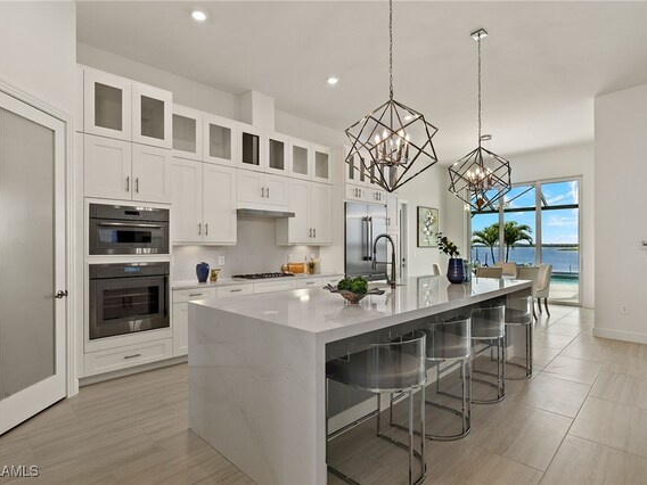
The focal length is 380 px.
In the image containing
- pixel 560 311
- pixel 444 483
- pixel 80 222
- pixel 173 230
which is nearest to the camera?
pixel 444 483

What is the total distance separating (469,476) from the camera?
6.40 ft

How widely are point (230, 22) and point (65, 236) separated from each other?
7.52ft

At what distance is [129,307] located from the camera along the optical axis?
3451 mm

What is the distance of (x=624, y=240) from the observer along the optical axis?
187 inches

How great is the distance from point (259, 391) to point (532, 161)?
8.06 m

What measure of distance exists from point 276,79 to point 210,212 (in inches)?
68.8

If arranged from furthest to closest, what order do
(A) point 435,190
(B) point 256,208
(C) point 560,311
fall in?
1. (A) point 435,190
2. (C) point 560,311
3. (B) point 256,208

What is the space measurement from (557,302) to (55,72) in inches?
340

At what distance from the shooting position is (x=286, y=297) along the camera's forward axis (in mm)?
2550

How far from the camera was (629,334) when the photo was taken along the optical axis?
15.5 feet

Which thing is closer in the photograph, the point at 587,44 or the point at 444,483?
the point at 444,483

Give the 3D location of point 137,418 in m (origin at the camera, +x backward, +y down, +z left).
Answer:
(-2.63, 1.23, 1.30)

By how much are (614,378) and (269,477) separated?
3305 mm

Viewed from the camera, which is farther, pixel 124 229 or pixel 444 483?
pixel 124 229

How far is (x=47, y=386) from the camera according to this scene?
9.14 feet

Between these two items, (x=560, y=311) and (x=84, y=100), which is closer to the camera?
(x=84, y=100)

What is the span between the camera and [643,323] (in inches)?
182

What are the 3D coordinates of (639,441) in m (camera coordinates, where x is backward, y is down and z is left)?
(-2.30, 1.22, -1.94)

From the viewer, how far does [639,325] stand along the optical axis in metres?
4.66

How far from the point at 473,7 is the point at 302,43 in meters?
1.55

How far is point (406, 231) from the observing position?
7.92 m

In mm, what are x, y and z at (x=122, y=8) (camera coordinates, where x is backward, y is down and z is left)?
(-3136, -1952, 1676)
